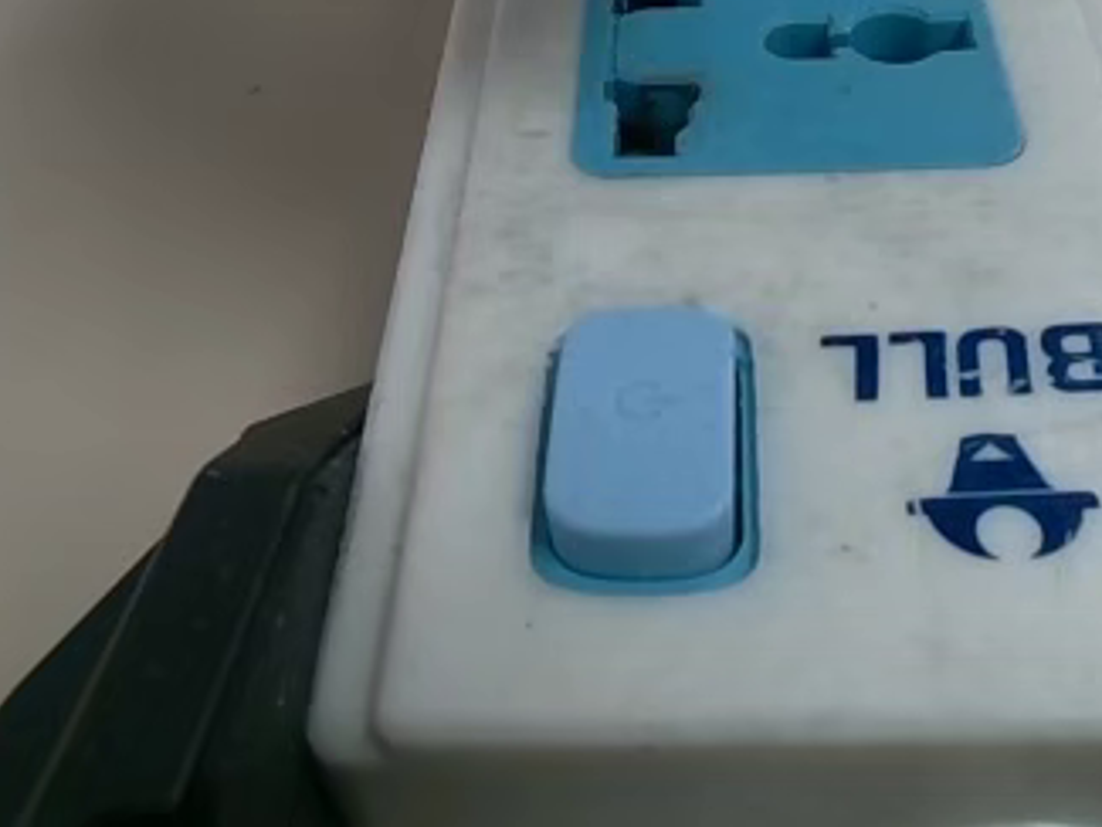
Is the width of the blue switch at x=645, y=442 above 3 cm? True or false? false
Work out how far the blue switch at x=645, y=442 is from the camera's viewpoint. approx. 7.6 cm
